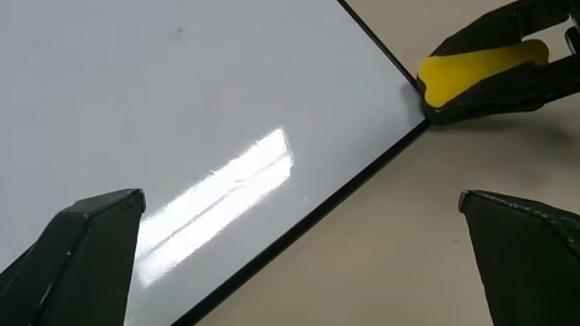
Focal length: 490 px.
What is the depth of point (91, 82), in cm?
20.1
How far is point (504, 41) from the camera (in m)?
0.252
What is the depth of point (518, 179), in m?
0.248
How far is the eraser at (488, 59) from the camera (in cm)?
24.9
